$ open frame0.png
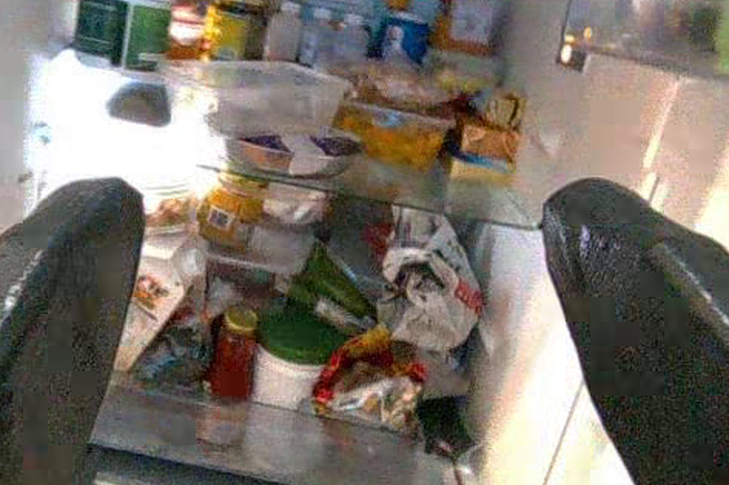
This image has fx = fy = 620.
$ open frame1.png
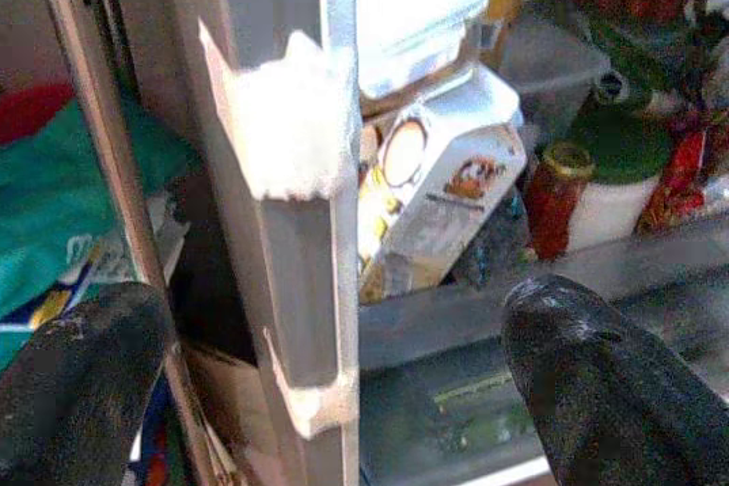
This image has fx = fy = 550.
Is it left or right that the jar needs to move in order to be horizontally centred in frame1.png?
Left
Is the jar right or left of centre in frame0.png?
Left
